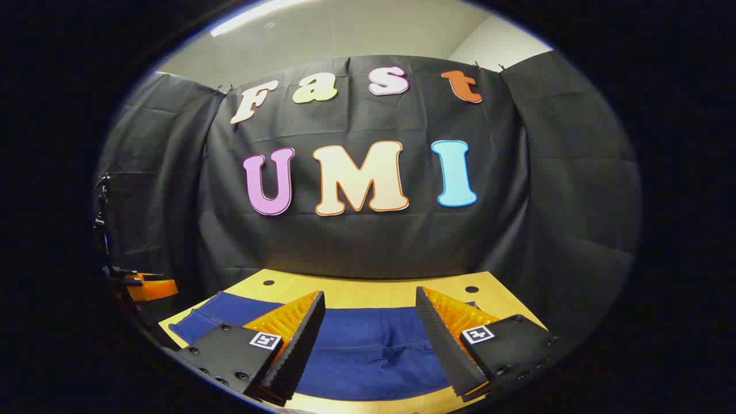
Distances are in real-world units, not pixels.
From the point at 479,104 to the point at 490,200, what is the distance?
50.7 cm

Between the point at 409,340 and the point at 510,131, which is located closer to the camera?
the point at 409,340

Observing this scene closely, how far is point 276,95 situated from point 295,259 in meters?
0.906

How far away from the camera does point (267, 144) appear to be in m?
0.677

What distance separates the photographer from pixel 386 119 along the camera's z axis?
0.635 metres

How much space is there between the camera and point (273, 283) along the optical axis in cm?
64.8

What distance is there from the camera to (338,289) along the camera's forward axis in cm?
63.7

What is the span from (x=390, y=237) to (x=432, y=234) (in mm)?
160

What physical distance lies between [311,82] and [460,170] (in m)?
0.824

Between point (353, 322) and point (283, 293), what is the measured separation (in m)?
0.310

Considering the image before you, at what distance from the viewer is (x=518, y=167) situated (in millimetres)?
607

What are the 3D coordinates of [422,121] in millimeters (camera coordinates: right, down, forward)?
(212, -404, 627)

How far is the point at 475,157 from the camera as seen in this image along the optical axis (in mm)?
627

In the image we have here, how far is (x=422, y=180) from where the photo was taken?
2.138ft

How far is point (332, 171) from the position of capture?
2.176ft

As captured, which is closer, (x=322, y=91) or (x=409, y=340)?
(x=409, y=340)

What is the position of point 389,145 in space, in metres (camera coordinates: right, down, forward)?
(0.077, -0.276, 0.638)

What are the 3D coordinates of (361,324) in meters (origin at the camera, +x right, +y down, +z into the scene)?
(-0.019, 0.364, 0.432)

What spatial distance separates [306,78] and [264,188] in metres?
0.650

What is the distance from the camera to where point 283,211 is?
27.22 inches
